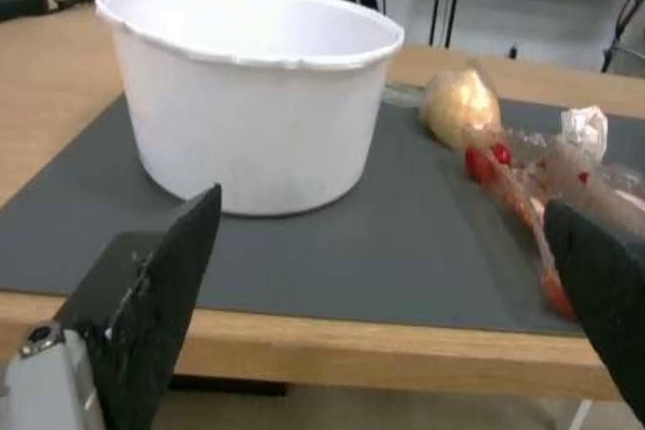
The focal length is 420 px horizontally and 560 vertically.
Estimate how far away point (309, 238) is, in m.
0.288
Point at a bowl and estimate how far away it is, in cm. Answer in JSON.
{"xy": [249, 93], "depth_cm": 24.8}
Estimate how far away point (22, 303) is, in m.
0.215
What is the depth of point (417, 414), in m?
1.217
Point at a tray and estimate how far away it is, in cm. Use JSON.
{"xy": [625, 204], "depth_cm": 32.5}
